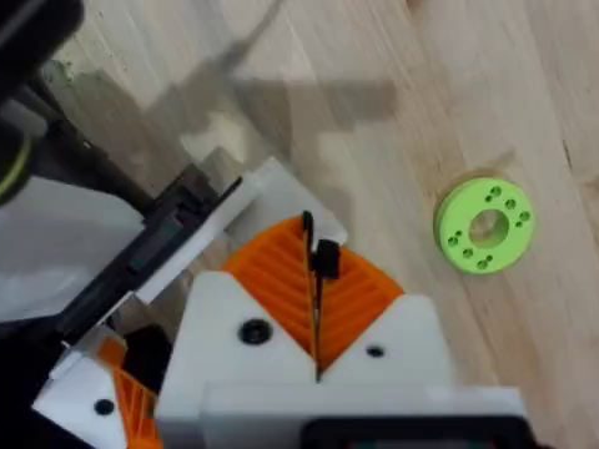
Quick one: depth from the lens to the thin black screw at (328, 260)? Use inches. Around 7.0in
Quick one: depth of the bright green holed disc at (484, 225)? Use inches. Around 16.7in
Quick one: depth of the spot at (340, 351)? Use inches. Around 5.8in
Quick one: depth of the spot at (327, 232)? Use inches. Around 8.9in
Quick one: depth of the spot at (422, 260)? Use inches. Around 16.9in
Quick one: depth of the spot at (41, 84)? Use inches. Around 14.1in
